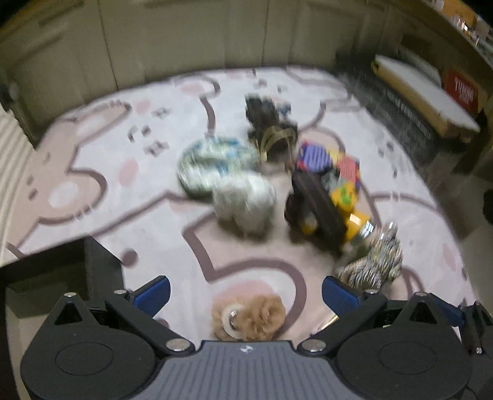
Estimate the white yarn located at (243, 198)'s real width, not how big it looks in the image. Use meters. No need to be exact. Reply in plain English.
Answer: A gripper closing on the white yarn located at (243, 198) needs an opening of about 0.06 meters.
Camera distance of the cartoon-print sheet located at (101, 177), in meters? No need to be exact. Reply in plain English.
Answer: The cartoon-print sheet located at (101, 177) sits 0.28 meters from the camera.
